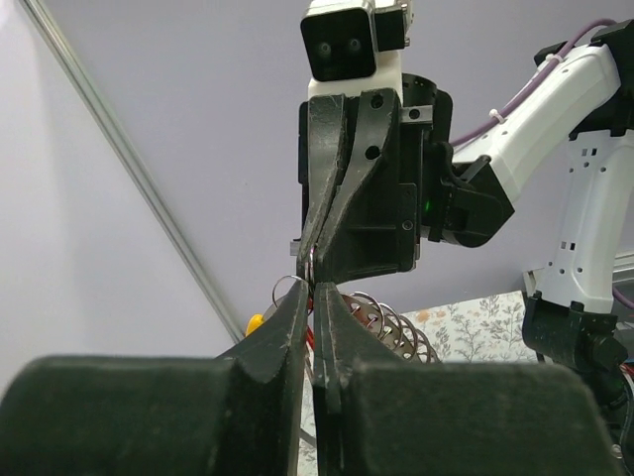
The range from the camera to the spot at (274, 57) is 725 mm.
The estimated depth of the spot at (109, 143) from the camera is 889 mm.
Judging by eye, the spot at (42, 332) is 667 mm from the camera.
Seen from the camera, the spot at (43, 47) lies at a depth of 809 mm.
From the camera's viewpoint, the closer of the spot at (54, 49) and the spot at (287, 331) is the spot at (287, 331).
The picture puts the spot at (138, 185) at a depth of 926 mm.
